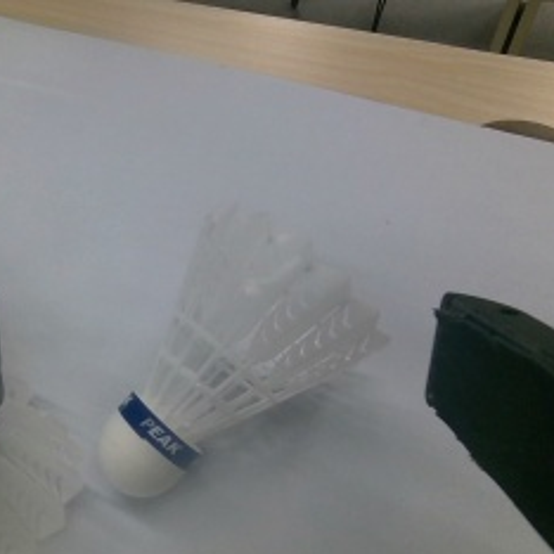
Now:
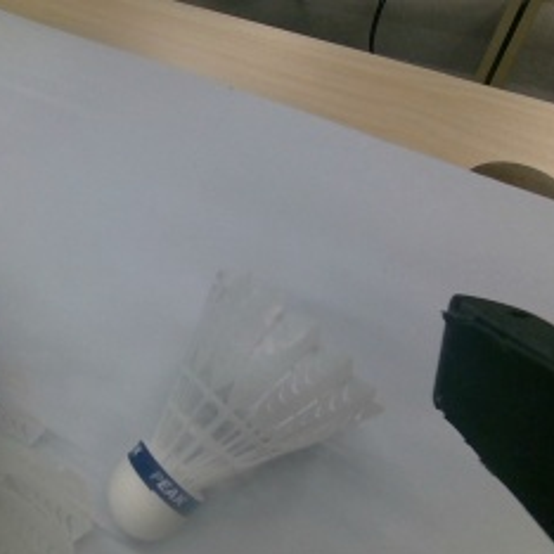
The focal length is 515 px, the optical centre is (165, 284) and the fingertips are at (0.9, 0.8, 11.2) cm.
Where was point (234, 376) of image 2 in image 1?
[224, 307]
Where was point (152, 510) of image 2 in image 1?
[145, 461]
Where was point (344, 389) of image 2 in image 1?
[344, 311]
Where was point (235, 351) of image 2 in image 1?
[224, 281]
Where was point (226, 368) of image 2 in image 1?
[215, 298]
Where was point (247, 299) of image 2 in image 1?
[235, 226]
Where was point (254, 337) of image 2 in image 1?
[243, 262]
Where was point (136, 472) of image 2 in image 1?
[126, 422]
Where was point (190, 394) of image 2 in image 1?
[180, 334]
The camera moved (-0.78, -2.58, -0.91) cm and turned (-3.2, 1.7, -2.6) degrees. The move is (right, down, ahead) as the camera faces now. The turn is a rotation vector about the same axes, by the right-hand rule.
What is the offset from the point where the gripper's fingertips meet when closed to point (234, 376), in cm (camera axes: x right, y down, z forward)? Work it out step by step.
Match in image 1: (224, 307)
Lens distortion: small
Corrected for the turn = (224, 307) rotated by (3.2, -1.7, 2.6) degrees = (208, 280)
Disparity in y = 280 - 376 = -96 px
Pixels from centre = 280 - 284 = -4 px
Depth = (focal length * move down - pixels from centre * move ahead) / disparity = (515 * (-2.58) - (-4) * (-0.91)) / (-96) = (-1328.7 - 3.64) / (-96) = -1332.34 / (-96) = 13.9 cm
Right of the camera = (x - centre x) * depth / focal length = (234 - 165) * 13.9 / 515 = 1.9 cm
Down from the camera = (y - centre y) * depth / focal length = (376 - 284) * 13.9 / 515 = 2.5 cm
From the fingertips = (right, down, depth) - fingertips = (1.9, 2.5, 13.9) - (0.9, 0.8, 11.2) = (1.0, 1.7, 2.7) cm
Would the fingertips close on that exact spot? no
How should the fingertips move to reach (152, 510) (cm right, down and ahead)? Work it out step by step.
Match in image 1: (145, 461)
Lens distortion: small
Corrected for the turn = (145, 461) rotated by (3.2, -1.7, 2.6) degrees = (123, 428)
Disparity in y = 428 - 510 = -82 px
Pixels from centre = 428 - 284 = 144 px
Depth = (focal length * move down - pixels from centre * move ahead) / disparity = (515 * (-2.58) - 144 * (-0.91)) / (-82) = (-1328.7 - (-131.04)) / (-82) = -1197.66 / (-82) = 14.6 cm
Right of the camera = (x - centre x) * depth / focal length = (152 - 165) * 14.6 / 515 = -0.4 cm
Down from the camera = (y - centre y) * depth / focal length = (510 - 284) * 14.6 / 515 = 6.4 cm
From the fingertips = (right, down, depth) - fingertips = (-0.4, 6.4, 14.6) - (0.9, 0.8, 11.2) = (-1.3, 5.6, 3.4) cm
Would the fingertips close on that exact spot? no
